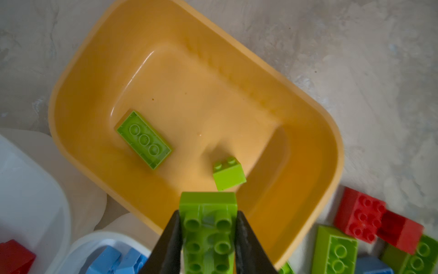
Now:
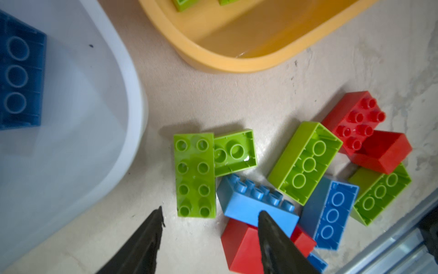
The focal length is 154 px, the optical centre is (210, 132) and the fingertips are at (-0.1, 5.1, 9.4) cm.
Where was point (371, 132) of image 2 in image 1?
[378, 223]
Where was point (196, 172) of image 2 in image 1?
out of view
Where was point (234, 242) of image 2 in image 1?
out of view
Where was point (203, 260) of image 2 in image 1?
out of view
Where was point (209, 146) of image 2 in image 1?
out of view
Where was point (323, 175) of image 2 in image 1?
[355, 269]
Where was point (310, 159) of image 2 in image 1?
[337, 262]
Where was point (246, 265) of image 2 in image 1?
out of view
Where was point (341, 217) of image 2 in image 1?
out of view
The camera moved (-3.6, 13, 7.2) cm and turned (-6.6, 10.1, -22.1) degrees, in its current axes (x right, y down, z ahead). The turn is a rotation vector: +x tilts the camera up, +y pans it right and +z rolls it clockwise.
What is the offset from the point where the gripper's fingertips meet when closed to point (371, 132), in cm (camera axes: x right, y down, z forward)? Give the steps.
In image 1: (378, 223)
Lens distortion: small
Without the rotation = (378, 223) rotated by (6.6, -10.1, 22.1) degrees = (287, 231)
Parallax in y = 231 - 132 = 99 px
Pixels from centre = 231 - 132 = 99 px
Depth = (focal length × move down - pixels from centre × move ahead) / parallax = (154 × 13 - 99 × 7.2) / 99 = (2002 - 712.8) / 99 = 1289.2 / 99 = 13.0 cm
Right of the camera = (x - centre x) × depth / focal length = (371 - 210) × 13.0 / 154 = 13.6 cm
Down from the camera = (y - centre y) × depth / focal length = (132 - 132) × 13.0 / 154 = 0.0 cm
From the fingertips = (right, down, depth) - fingertips = (13.6, 0.0, 13.0) - (-0.1, 5.1, 9.4) = (13.7, -5.1, 3.6) cm
Between the fingers? no
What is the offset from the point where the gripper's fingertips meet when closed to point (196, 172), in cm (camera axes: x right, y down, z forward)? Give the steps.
In image 1: out of view, so can't triangulate
Depth ≈ 12.1 cm
Right of the camera = (x - centre x) × depth / focal length = (196 - 210) × 12.1 / 154 = -1.1 cm
Down from the camera = (y - centre y) × depth / focal length = (172 - 132) × 12.1 / 154 = 3.1 cm
From the fingertips = (right, down, depth) - fingertips = (-1.1, 3.1, 12.1) - (-0.1, 5.1, 9.4) = (-1.0, -2.0, 2.7) cm
Between the fingers? no
